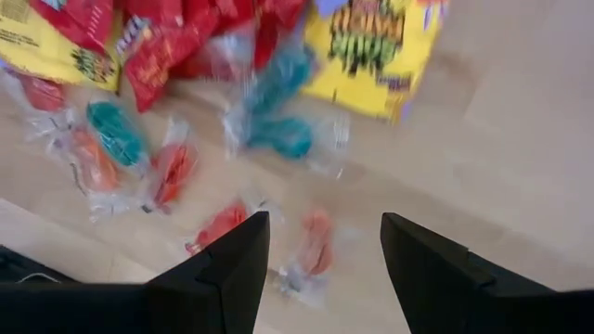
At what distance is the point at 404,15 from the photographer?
14.9cm

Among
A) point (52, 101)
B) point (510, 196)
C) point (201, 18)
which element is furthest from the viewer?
point (52, 101)

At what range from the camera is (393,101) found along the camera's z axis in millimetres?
162

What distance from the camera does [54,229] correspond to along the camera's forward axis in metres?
0.239

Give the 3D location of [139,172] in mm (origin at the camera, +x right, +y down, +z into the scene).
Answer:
(-108, 1, 203)

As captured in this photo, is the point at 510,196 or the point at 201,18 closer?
the point at 201,18

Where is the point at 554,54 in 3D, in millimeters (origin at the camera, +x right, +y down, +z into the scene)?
(132, -60, 154)

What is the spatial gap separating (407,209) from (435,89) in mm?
73

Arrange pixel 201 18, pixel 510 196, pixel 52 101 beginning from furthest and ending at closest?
pixel 52 101, pixel 510 196, pixel 201 18

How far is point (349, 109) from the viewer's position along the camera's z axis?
173mm

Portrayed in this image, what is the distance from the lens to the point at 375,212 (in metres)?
0.191

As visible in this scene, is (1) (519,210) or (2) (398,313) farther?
(2) (398,313)

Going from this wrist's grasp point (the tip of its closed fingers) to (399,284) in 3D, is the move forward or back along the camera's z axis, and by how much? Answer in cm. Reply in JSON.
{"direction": "back", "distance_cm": 1.9}

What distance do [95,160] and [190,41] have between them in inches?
4.52

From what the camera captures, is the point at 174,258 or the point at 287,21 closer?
the point at 287,21

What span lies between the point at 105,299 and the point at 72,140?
22.4 centimetres

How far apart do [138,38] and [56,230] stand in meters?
0.176

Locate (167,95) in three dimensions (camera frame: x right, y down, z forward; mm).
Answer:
(-84, -48, 191)

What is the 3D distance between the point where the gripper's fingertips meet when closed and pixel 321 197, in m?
0.085

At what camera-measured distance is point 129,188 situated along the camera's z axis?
0.679ft

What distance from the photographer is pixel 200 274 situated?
61 mm

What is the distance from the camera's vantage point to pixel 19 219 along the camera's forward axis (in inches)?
9.52

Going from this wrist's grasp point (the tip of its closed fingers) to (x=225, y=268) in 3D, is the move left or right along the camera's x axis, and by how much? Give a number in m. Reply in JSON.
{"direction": "left", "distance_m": 0.026}

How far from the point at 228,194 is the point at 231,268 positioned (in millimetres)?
142

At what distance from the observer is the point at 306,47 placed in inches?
6.39

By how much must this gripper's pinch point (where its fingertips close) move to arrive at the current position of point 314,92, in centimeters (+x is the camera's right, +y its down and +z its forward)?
(-0.2, -6.2, 5.9)

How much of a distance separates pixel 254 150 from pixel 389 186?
0.086 metres
